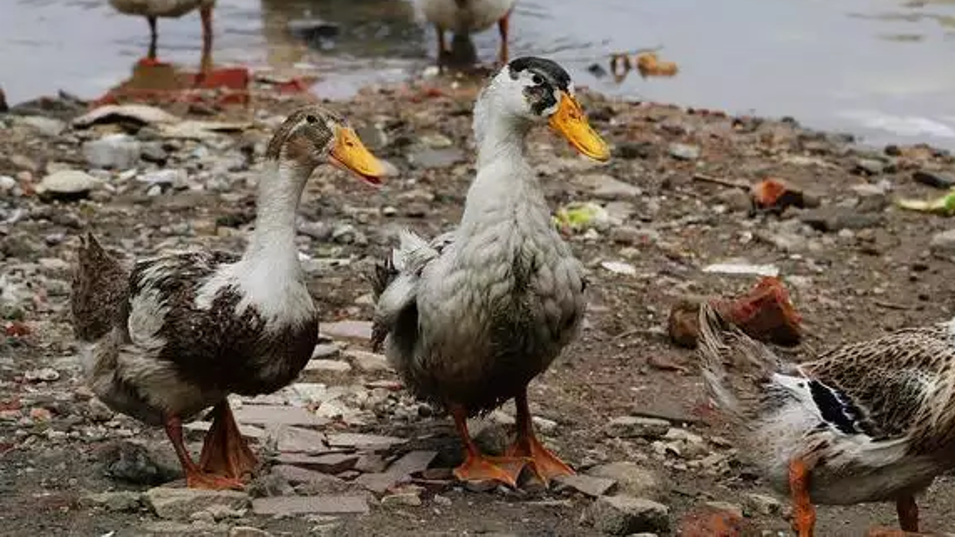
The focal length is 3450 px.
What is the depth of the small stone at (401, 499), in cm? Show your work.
Endpoints: (380, 499), (421, 502)
Real size: about 11.2 cm
Size in pixels = sqrt((421 - 380)^2 + (502 - 499)^2) = 41 px
Distance = focal length * real size / size in pixels = 3450 * 11.2 / 41 = 942.4 cm
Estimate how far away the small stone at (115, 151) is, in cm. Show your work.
Endpoints: (81, 151), (141, 151)
Real size: about 25.4 cm
Size in pixels = 141 - 81 = 60 px
Distance = focal length * real size / size in pixels = 3450 * 25.4 / 60 = 1460.5 cm
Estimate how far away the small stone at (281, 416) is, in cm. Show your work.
Endpoints: (236, 417), (328, 420)
Real size: about 27.5 cm
Size in pixels = sqrt((328 - 236)^2 + (420 - 417)^2) = 92 px
Distance = focal length * real size / size in pixels = 3450 * 27.5 / 92 = 1031.2 cm
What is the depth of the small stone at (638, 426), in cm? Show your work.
Endpoints: (605, 426), (670, 428)
Real size: about 19.9 cm
Size in pixels = sqrt((670 - 605)^2 + (428 - 426)^2) = 65 px
Distance = focal length * real size / size in pixels = 3450 * 19.9 / 65 = 1056.2 cm
